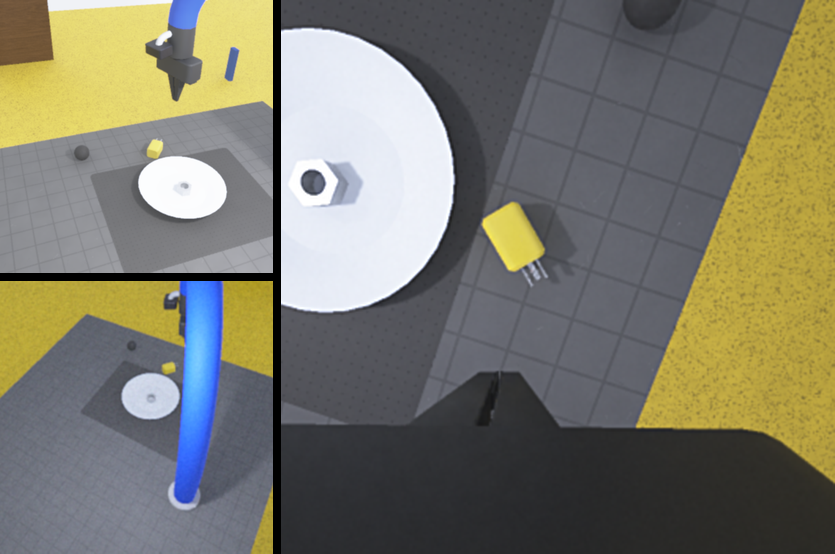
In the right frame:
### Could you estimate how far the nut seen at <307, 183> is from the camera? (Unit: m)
Around 0.242 metres.

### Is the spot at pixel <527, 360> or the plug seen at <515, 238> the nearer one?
The plug seen at <515, 238>.

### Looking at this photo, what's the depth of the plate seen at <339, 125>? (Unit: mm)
Around 246 millimetres.

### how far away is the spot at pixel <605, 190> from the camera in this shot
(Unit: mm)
Around 278 millimetres.

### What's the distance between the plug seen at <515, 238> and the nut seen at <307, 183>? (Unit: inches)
Around 6.6 inches.

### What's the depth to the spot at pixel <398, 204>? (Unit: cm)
Around 25.9 centimetres.

